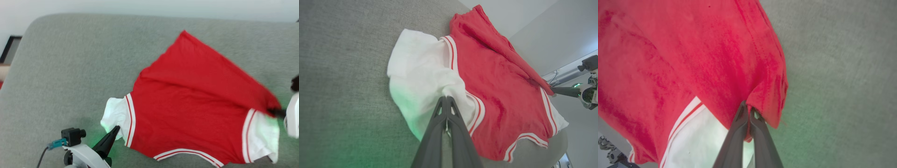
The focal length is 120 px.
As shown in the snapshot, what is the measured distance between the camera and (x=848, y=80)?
108mm

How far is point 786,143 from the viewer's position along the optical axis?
11.7cm

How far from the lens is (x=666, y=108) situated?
0.150 meters

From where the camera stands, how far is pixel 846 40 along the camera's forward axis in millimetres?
109

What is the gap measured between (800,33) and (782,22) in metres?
0.021

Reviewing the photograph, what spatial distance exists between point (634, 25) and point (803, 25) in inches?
8.17

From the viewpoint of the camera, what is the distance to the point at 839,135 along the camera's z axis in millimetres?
110

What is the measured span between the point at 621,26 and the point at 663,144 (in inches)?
6.79

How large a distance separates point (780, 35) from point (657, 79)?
0.163 metres

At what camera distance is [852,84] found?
0.352ft

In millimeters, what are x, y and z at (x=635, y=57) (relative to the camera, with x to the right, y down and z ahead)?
(-155, -37, 153)

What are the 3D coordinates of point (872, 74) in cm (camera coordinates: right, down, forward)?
(12.0, -1.0, 10.5)

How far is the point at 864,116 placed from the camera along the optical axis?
0.106 m

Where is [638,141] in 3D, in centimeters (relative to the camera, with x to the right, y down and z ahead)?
(-15.2, 8.1, 15.3)

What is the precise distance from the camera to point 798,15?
0.114 meters

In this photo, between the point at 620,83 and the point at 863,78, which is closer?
the point at 863,78

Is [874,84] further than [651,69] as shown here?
No

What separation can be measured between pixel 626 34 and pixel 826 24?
0.250 meters

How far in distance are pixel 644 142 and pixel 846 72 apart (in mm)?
262

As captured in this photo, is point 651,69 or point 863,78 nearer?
point 863,78

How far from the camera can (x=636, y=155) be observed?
0.515 feet
